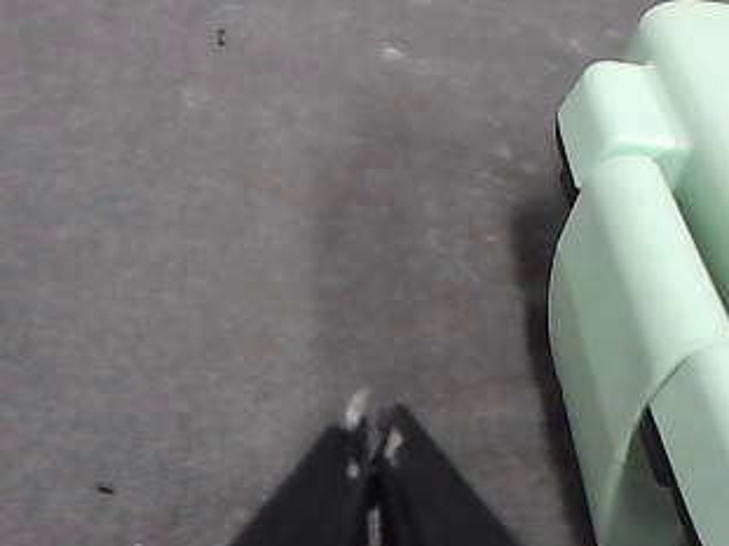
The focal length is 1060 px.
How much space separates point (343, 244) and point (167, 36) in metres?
0.148

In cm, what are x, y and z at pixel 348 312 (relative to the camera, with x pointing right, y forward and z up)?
(-0.5, 32.0, -1.2)

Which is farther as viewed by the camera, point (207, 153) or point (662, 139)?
point (207, 153)

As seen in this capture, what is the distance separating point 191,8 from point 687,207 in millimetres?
270

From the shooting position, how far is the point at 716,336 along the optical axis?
0.219 meters

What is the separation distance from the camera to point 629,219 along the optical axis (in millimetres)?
255

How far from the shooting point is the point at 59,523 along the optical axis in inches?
9.67

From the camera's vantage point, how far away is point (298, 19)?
47.2 cm

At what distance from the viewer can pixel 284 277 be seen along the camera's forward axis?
0.328 m

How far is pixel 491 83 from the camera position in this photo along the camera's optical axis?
45.7cm

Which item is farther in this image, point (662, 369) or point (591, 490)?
point (591, 490)

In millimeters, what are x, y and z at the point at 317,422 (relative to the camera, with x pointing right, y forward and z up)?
(-12, 283, -39)

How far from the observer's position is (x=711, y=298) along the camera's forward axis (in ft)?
0.755

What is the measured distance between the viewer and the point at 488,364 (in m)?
0.313

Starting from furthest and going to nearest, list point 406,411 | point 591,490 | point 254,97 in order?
point 254,97, point 406,411, point 591,490

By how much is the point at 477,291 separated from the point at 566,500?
0.272 ft

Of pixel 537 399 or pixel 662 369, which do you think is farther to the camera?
pixel 537 399

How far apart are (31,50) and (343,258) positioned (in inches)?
6.34

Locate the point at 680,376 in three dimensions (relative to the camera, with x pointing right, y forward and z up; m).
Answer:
(0.063, 0.213, -0.020)

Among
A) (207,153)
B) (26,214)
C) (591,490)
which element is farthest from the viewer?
(207,153)

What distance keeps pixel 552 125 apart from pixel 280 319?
178 millimetres

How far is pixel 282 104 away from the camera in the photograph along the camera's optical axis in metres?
0.410

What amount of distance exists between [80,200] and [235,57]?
0.122 meters
